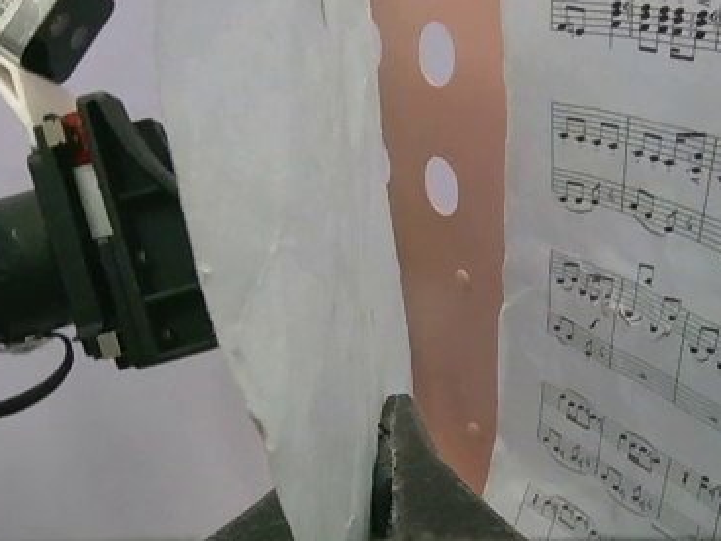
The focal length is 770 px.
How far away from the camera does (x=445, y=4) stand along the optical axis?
0.230 meters

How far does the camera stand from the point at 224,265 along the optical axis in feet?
0.224

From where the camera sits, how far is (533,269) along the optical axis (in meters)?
0.219

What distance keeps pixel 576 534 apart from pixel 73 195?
0.212 meters

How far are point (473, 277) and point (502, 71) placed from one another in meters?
0.072

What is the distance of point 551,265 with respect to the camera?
21.3 cm

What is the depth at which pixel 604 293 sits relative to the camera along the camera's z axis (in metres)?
0.199

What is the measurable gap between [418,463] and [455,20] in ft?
0.527

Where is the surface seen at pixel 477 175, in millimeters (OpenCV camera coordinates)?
(36, -29, 238)

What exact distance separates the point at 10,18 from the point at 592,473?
257 mm

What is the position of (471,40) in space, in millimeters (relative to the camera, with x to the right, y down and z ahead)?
(32, -66, 223)

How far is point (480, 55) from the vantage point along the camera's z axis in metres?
0.221

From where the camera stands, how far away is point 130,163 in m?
0.293

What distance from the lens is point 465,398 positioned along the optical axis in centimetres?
28.9

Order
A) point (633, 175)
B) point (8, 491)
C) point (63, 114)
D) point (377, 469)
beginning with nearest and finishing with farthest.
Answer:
point (377, 469)
point (633, 175)
point (63, 114)
point (8, 491)

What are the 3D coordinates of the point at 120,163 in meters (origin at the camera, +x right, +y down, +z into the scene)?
(-0.088, -0.039, 0.292)

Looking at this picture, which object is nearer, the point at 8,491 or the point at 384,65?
the point at 384,65

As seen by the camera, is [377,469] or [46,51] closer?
[377,469]

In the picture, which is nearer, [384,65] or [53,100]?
[384,65]

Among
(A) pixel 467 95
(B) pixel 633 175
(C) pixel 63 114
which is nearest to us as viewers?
(B) pixel 633 175

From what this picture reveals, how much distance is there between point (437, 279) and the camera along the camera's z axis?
0.279m

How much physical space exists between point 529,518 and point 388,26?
0.171 metres

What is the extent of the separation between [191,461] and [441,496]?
0.727 m
